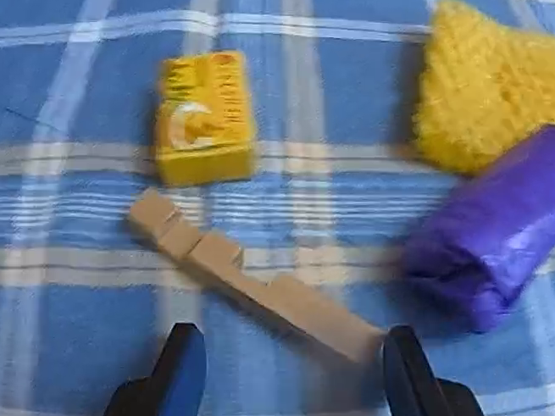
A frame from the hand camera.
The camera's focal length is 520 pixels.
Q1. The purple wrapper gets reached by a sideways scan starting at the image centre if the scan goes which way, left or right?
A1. right

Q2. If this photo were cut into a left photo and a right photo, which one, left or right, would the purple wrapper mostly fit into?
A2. right

